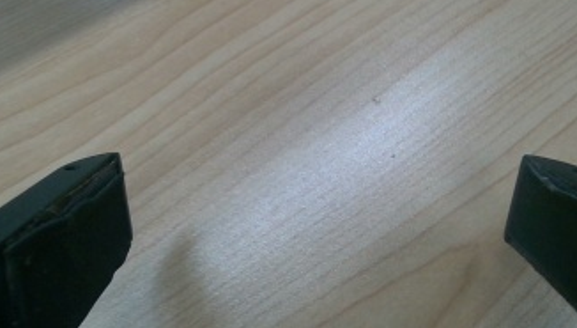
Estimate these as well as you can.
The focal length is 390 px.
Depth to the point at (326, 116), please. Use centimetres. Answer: About 12.9 centimetres
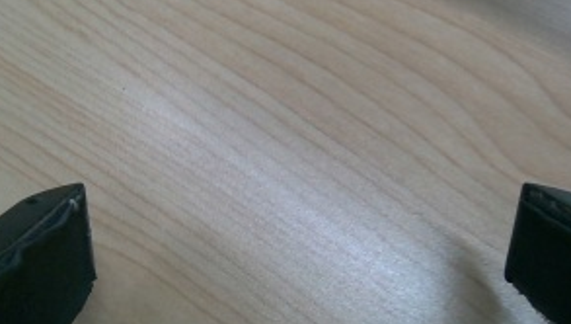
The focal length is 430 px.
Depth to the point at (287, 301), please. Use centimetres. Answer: About 10.4 centimetres
